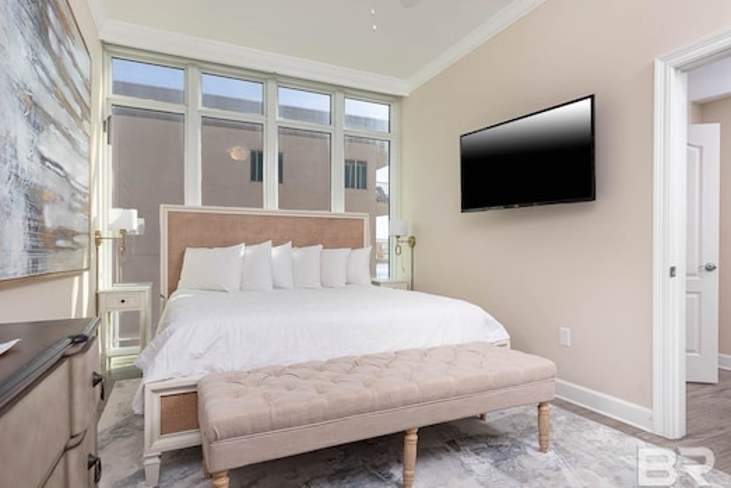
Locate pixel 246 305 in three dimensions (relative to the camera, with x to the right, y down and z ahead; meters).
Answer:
(-0.71, 0.37, 2.54)

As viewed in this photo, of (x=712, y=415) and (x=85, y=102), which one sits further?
(x=85, y=102)

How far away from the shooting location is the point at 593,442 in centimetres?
230

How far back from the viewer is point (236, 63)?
4352mm

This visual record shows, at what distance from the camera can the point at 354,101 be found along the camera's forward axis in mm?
5174

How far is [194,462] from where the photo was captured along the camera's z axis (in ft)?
7.00

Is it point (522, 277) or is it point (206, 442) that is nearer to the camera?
point (206, 442)

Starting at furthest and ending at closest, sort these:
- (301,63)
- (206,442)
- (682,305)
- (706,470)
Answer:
(301,63) → (682,305) → (706,470) → (206,442)

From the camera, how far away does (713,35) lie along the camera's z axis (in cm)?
224

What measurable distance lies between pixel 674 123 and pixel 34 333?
3.00 m

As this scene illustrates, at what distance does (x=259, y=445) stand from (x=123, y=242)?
3062 millimetres

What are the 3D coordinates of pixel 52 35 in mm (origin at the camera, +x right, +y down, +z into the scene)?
(-1611, -1066, 2270)

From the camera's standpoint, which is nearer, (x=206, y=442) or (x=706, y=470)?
(x=206, y=442)

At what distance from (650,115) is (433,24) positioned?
2043 millimetres

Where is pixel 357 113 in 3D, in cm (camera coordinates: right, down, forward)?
(-10, -154, 519)

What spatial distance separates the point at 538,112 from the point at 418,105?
6.72 feet

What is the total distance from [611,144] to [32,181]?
3209 millimetres

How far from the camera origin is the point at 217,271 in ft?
11.9

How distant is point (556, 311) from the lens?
3.09 m

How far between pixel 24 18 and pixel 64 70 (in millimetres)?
722

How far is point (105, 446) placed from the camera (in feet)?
7.48

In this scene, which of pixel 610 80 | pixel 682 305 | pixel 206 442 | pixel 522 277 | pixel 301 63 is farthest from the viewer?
pixel 301 63

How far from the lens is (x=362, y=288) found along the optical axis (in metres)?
3.74
